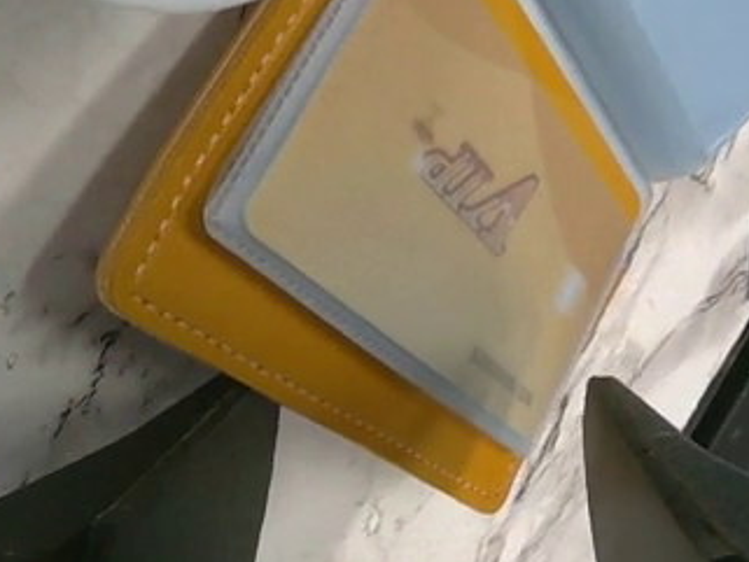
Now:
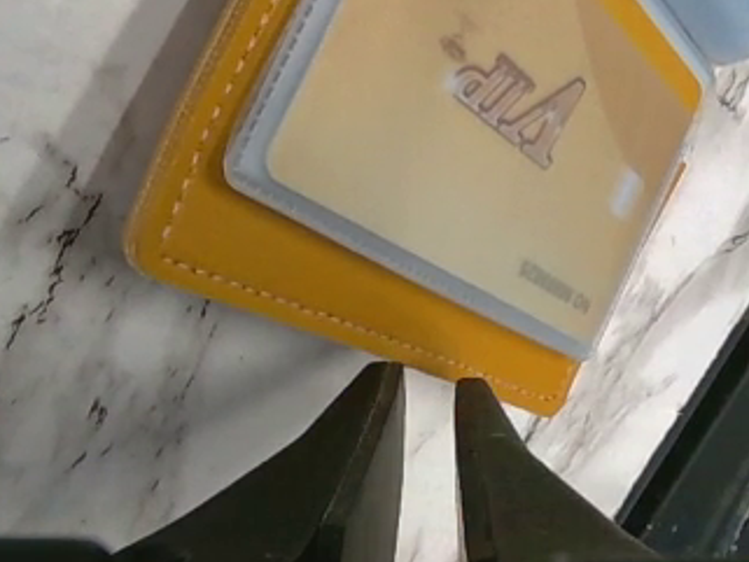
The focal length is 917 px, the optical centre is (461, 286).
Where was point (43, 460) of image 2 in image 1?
hidden
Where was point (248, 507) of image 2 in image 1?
on the gripper
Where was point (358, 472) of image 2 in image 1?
on the gripper
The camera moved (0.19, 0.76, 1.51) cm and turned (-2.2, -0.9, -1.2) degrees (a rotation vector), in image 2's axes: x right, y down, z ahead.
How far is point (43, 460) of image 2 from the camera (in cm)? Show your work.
In image 1: hidden, so can't triangulate
Depth ≈ 13.0 cm
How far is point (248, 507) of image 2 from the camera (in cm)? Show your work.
In image 1: it moves with the camera, so can't triangulate
Depth ≈ 8.9 cm
